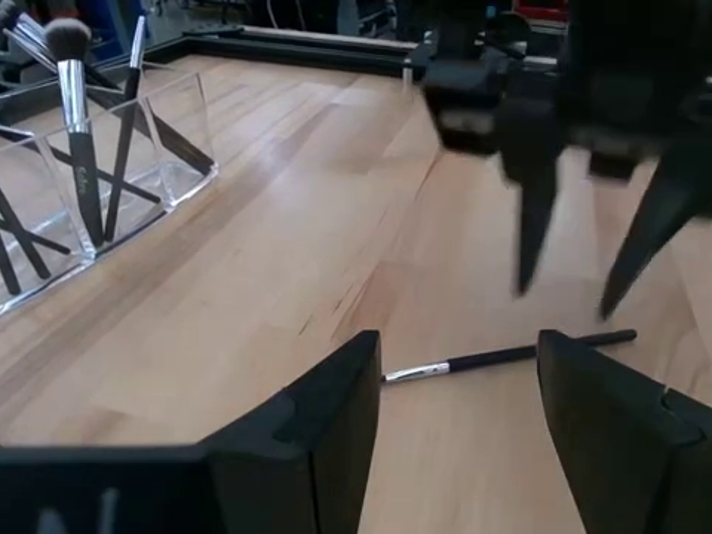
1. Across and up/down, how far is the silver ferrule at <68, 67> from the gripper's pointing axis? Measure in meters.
Shift 0.221 meters to the left and 0.073 meters up.
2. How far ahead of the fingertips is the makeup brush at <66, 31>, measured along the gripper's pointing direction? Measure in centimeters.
The makeup brush at <66, 31>: 22.1 centimeters.
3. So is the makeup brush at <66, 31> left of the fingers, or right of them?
Left, as far as I can tell.
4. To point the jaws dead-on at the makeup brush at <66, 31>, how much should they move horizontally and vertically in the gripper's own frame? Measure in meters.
The sideways and vertical offset from the gripper's axis to the makeup brush at <66, 31> is 0.223 meters to the left and 0.093 meters up.
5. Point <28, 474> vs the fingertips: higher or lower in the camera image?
Point <28, 474> is lower in the camera image.
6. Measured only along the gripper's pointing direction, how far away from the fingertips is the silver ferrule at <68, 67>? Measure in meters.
Around 0.213 meters to go.
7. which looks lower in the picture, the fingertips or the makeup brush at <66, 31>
The fingertips are lower in the picture.
